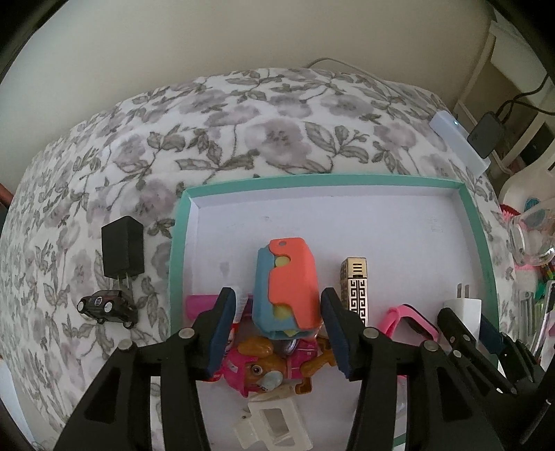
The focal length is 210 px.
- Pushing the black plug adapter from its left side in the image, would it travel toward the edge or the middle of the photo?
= the middle
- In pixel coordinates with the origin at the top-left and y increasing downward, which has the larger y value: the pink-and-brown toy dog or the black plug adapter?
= the pink-and-brown toy dog
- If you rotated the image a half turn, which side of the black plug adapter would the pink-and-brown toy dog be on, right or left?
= left
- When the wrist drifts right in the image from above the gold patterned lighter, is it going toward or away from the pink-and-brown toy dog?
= away from
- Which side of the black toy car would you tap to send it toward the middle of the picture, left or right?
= left
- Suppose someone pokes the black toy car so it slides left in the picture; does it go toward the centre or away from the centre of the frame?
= away from the centre
